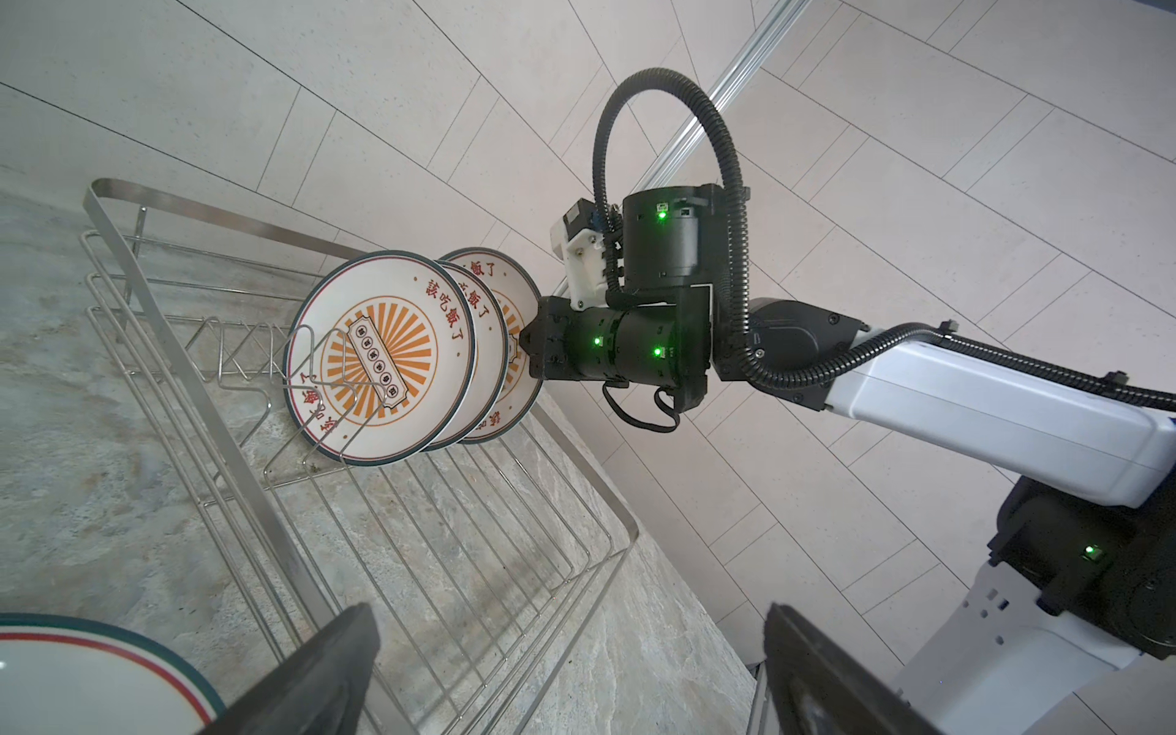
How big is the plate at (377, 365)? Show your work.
Physical span ≈ 17.8 cm
Edge pixels: (358, 464), (402, 251)
Span in the image = sqrt((402 - 358)^2 + (464 - 251)^2) = 217 px
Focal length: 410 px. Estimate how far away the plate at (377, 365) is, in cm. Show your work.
Distance = focal length * physical span / span in the image = 410 * 17.8 / 217 = 33.6 cm
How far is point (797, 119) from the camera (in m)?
0.724
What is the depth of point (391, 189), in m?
0.554
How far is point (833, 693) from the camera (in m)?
0.070
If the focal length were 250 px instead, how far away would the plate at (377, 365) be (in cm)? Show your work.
Distance = focal length * physical span / span in the image = 250 * 17.8 / 217 = 20.5 cm
